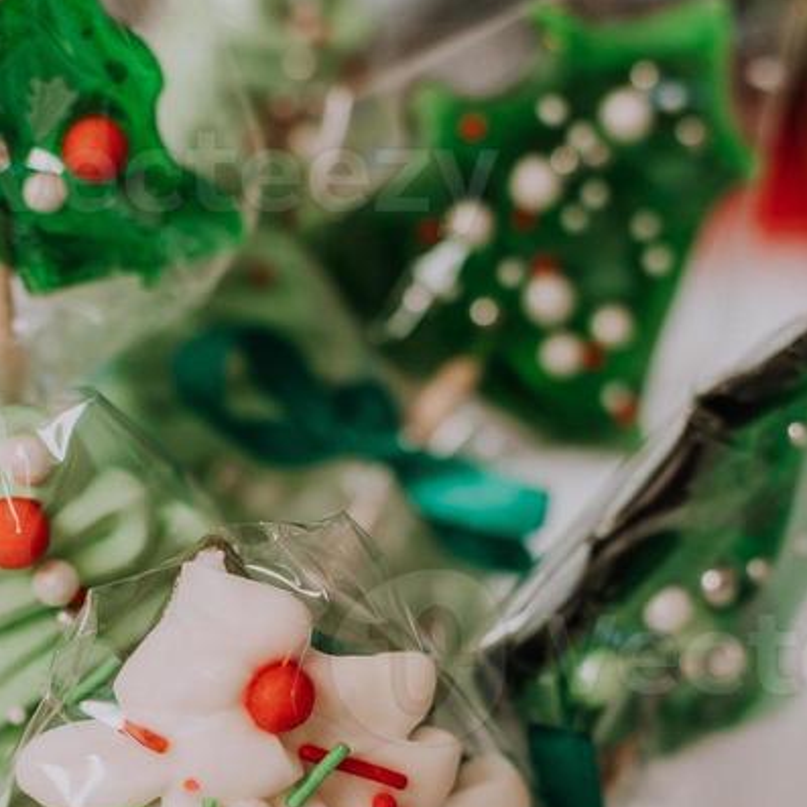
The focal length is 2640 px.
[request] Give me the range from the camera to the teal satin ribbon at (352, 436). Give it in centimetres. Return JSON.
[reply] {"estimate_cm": 37.1}
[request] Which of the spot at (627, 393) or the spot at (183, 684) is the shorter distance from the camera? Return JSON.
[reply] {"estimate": "spot at (183, 684)"}
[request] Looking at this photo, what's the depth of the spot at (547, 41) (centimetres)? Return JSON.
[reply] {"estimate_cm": 39.0}
